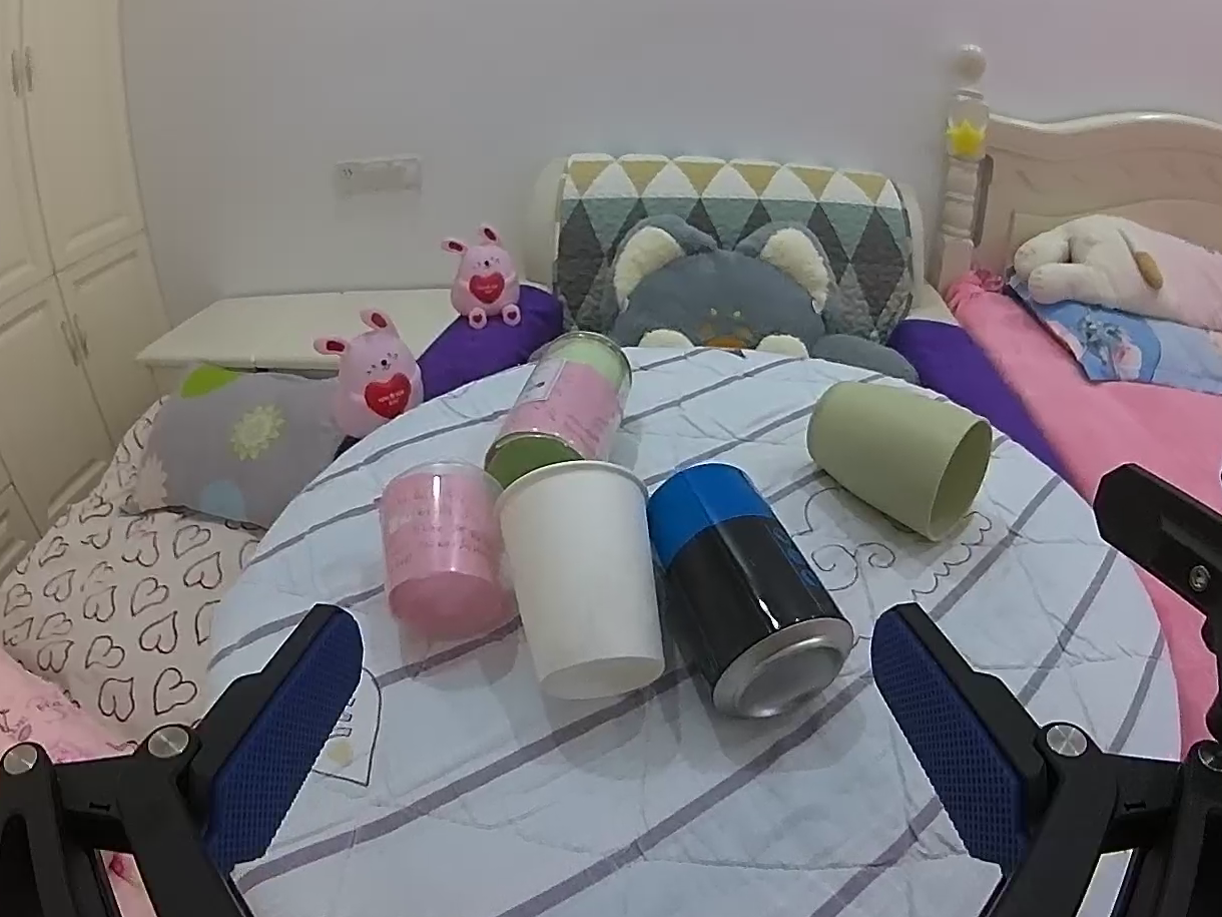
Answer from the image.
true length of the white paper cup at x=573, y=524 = 105 mm
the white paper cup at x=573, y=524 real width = 59 mm
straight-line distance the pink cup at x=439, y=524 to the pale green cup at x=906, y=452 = 253 mm
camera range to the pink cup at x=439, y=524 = 283 mm
